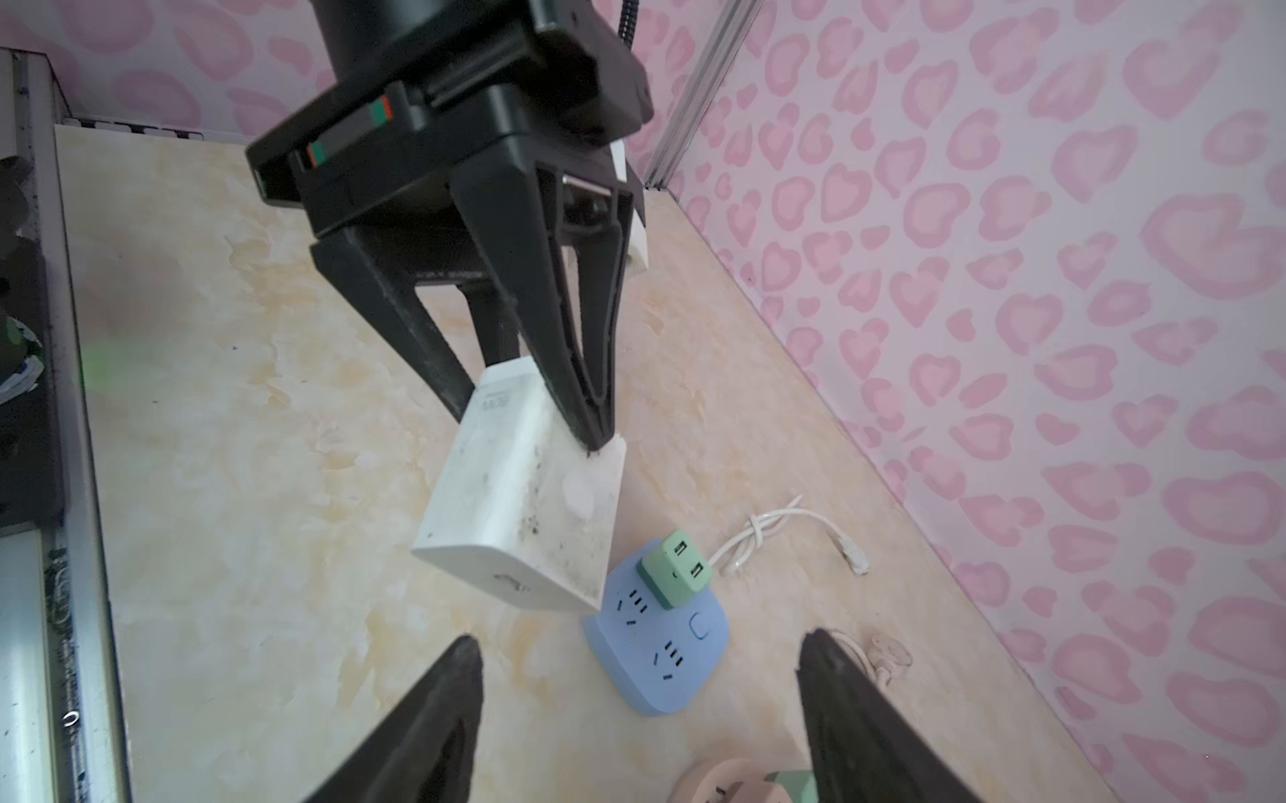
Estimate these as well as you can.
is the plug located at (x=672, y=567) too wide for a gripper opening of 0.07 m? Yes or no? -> No.
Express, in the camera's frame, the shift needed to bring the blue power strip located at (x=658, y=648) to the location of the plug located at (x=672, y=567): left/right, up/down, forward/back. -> 0.009 m to the right; 0.057 m up; 0.007 m back.
